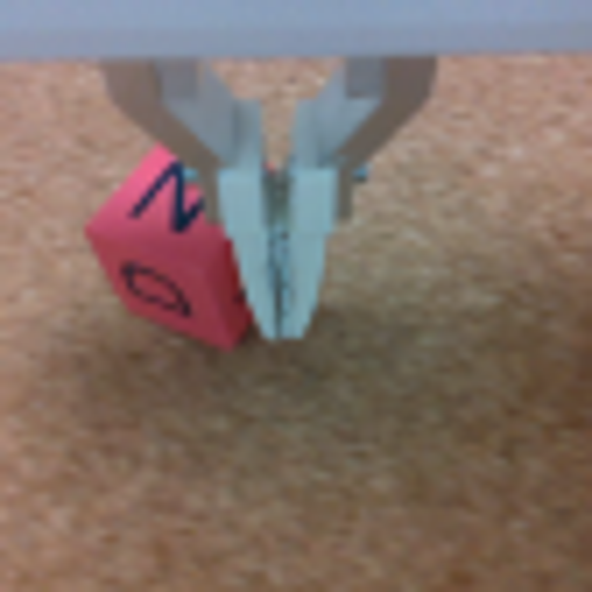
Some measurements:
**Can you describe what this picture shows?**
A pale two-fingered gripper with its fingers nearly closed is in front of a pink block with dark letters, above a speckled brown surface.

**How far away does the pink block seen at [165, 250] sit from the point where this was shot? Report lengths in mm.**
165 mm

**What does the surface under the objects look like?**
Brown, speckled and cork-like

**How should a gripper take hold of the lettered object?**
By two opposite flat sides

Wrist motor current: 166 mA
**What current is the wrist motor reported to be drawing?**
166 mA

